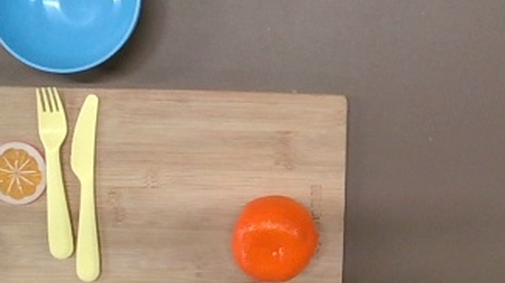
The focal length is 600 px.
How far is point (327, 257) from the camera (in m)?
0.57
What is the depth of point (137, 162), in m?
0.56
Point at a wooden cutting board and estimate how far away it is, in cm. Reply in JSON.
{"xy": [185, 156], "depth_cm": 55.8}
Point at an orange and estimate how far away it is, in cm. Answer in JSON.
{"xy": [275, 237], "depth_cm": 50.0}
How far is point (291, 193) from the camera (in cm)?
56.2
